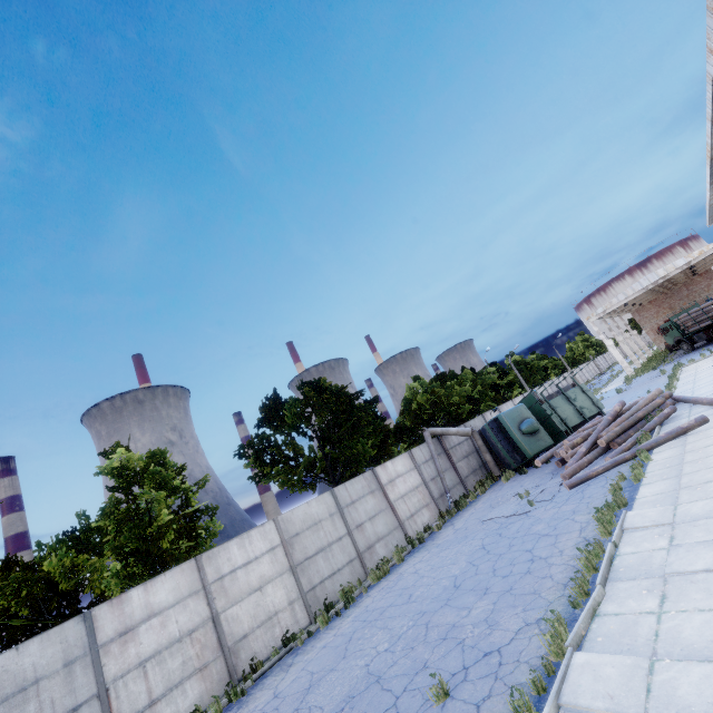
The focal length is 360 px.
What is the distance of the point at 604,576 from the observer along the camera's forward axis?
267 inches

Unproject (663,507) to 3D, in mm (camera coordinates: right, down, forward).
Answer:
(7183, 3533, 8344)

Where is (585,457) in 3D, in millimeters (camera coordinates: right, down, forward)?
(9578, 4218, 14914)

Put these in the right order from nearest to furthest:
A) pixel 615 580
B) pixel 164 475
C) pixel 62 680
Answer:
pixel 615 580 < pixel 62 680 < pixel 164 475

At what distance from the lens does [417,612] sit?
9.38 meters

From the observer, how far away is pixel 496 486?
1970cm

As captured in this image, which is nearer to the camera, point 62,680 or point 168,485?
point 62,680

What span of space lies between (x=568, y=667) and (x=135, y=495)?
13588 millimetres

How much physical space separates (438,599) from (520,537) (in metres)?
3.31

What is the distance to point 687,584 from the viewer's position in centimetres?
566

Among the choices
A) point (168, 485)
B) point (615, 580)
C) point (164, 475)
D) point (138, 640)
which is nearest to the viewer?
point (615, 580)

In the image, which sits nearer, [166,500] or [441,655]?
[441,655]

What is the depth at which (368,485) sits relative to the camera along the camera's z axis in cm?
1711

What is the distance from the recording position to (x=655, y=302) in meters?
54.1

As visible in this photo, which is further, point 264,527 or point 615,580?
point 264,527

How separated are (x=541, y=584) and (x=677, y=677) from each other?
3646mm

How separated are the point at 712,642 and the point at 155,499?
48.5ft

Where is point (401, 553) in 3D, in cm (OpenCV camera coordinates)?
(193, 841, 1524)

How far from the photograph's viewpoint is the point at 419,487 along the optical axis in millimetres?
18859

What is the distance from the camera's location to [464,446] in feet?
74.2

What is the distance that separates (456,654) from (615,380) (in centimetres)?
5270

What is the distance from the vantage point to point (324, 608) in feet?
41.5

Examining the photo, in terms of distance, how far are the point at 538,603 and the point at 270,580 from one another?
8.95 metres
